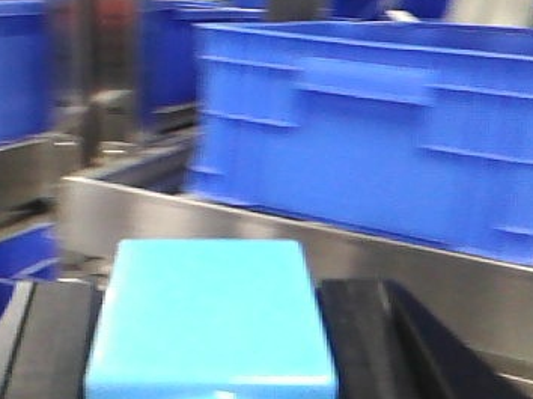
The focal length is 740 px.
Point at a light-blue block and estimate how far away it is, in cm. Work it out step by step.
Location: (207, 377)
Edge pixels: (86, 379), (336, 379)
Size in the image = 336 − 86 = 250 px
Physical size ≈ 3.0 cm
Distance from the camera = focal length × physical size / size in the image = 740 × 3.0 / 250 = 8.9 cm
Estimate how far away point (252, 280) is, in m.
0.108
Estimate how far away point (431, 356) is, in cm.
9.1
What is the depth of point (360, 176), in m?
0.624
